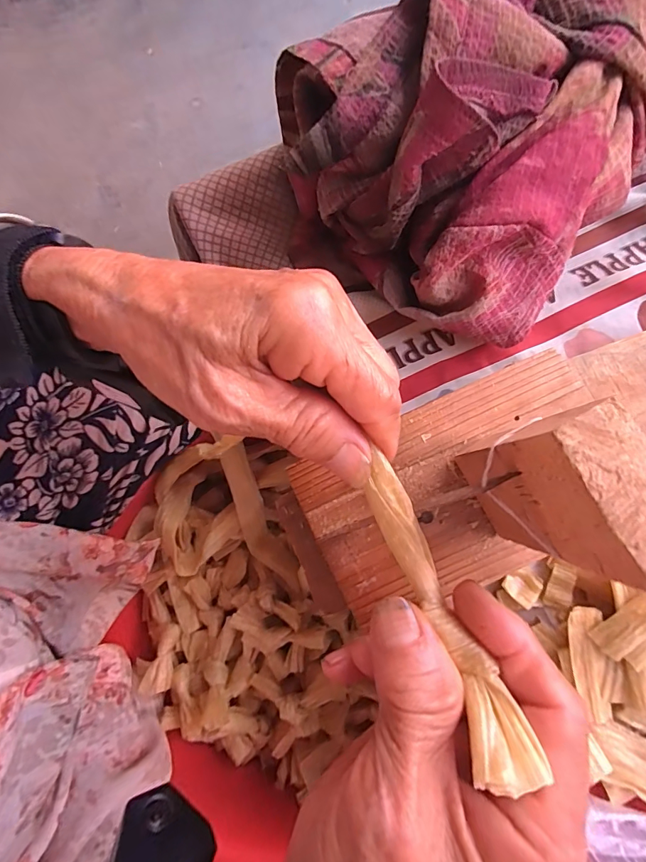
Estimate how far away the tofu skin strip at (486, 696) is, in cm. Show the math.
Opposite edges: (371, 450), (520, 796)
True size ~ 11.9 cm
Apparent size = sqrt((520 - 371)**2 + (796 - 450)**2) = 377 px
Focal length ~ 420 px
Depth = focal length * true size / apparent size = 420 * 11.9 / 377 = 13.3 cm
